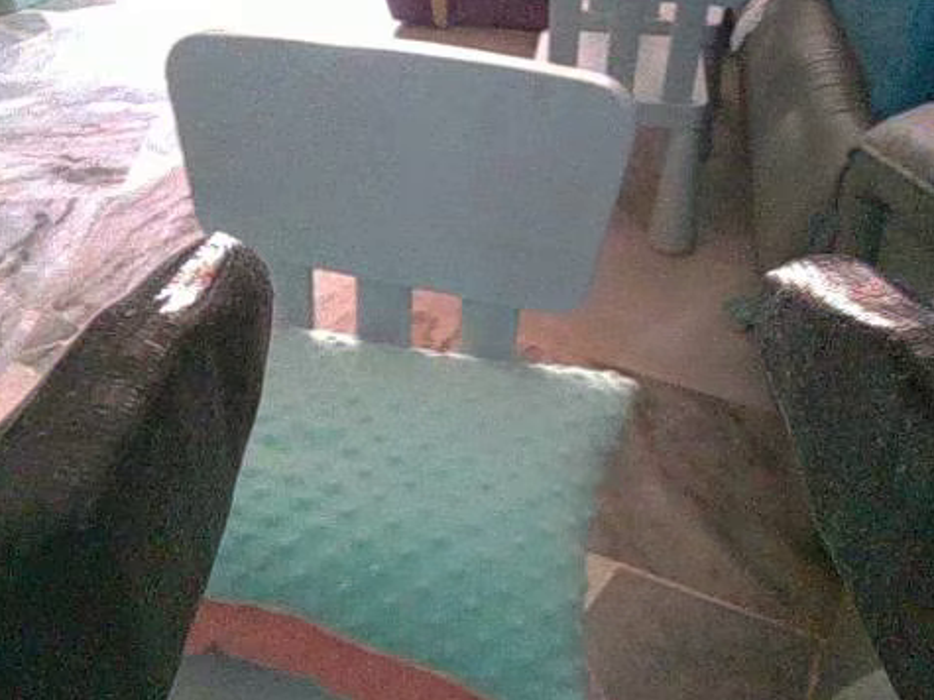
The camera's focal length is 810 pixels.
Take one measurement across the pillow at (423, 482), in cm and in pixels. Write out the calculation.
Physical span ≈ 21.0 cm
Edges: (395, 655), (444, 354)
Span in the image = √((444 − 395)² + (655 − 354)²) = 305 px
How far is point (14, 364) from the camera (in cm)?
123.0
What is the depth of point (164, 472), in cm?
6.9
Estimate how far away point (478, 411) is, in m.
0.56
